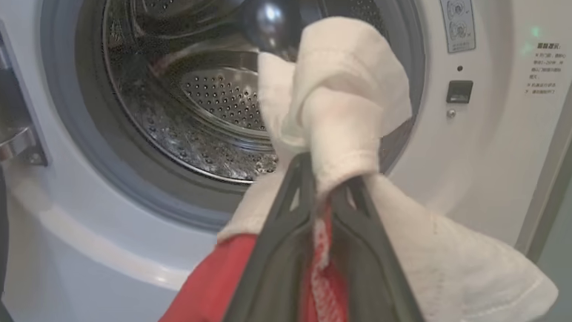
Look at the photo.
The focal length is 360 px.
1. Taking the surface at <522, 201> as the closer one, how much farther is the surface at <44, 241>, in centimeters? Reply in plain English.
How much farther the surface at <44, 241> is than the surface at <522, 201> from the camera: 5.6 cm.
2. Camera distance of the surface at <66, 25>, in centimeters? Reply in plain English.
The depth of the surface at <66, 25> is 30.6 cm.
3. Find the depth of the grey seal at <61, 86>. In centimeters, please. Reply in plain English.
The grey seal at <61, 86> is at a depth of 33.4 cm.
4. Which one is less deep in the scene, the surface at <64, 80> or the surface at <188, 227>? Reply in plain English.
Of the surface at <188, 227> and the surface at <64, 80>, the one nearer the lens is the surface at <64, 80>.
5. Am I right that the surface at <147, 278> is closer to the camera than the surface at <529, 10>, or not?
No
